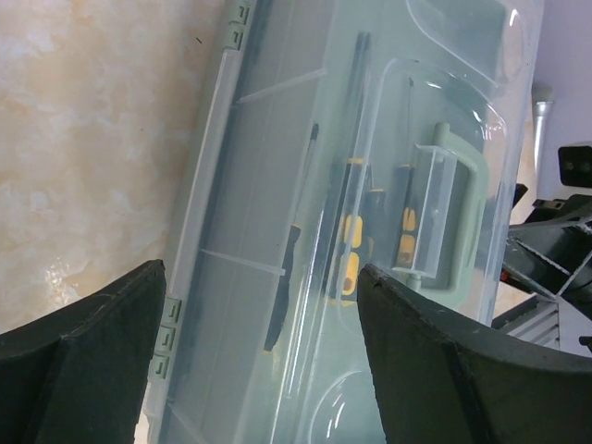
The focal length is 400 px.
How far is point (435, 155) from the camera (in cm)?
25.2
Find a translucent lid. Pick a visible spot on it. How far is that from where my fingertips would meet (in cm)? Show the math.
Where the fingertips would meet: pixel (257, 274), depth ≈ 14.9 cm
Translucent lid: pixel (366, 170), depth ≈ 24.4 cm
Forward = object depth − fingertip depth = 24.4 − 14.9 = 9.5 cm
Right of the fingertips ≈ 6.7 cm
Down from the fingertips ≈ -5.1 cm
Total distance = √(forward² + right² + down²) = √(9.5² + 6.7² + (-5.1)²) = 12.7 cm
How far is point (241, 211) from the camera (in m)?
0.239
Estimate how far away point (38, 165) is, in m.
0.327
